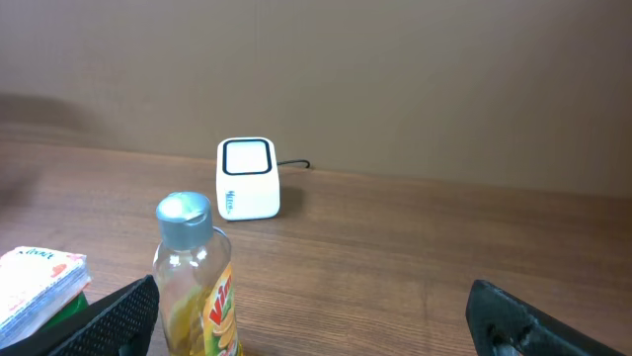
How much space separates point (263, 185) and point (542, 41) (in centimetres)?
48.0

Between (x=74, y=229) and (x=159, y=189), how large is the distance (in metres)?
0.141

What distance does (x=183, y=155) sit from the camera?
0.687 meters

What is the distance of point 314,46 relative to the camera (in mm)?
548

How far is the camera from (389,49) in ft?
1.739

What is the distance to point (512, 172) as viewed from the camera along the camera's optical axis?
23.08 inches

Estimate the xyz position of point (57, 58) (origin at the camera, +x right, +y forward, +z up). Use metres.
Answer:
(-0.512, 0.637, 0.238)

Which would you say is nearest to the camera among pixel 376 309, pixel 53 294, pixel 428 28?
pixel 53 294

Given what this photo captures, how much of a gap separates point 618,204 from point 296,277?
0.588 meters

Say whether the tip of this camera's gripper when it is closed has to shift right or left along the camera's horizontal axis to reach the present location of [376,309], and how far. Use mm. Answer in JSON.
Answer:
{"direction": "right", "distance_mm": 66}

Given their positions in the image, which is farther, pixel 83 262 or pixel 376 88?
pixel 376 88

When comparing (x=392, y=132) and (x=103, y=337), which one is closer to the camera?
(x=103, y=337)

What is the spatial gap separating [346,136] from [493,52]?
10.84 inches

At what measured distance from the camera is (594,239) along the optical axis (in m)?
0.454

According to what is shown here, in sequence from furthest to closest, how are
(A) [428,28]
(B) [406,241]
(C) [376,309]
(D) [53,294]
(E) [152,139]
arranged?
1. (E) [152,139]
2. (A) [428,28]
3. (B) [406,241]
4. (C) [376,309]
5. (D) [53,294]

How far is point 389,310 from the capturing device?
0.329 meters

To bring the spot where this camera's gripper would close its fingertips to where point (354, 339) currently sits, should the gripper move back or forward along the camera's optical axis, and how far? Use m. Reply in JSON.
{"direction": "forward", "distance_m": 0.201}

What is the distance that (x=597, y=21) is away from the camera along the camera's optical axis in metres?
0.467

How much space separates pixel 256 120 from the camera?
0.625m

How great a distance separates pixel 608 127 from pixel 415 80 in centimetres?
32.7

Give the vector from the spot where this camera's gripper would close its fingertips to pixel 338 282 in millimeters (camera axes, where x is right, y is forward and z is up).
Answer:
(29, 269, -84)

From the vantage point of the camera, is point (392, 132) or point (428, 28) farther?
point (392, 132)

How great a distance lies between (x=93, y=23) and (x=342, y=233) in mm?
600

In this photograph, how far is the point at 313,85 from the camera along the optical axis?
1.895 ft

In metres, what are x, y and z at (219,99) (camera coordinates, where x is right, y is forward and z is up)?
(-0.180, 0.619, 0.150)

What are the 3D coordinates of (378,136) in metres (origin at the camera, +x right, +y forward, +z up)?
(0.123, 0.598, 0.075)

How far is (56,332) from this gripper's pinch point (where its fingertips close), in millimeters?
60
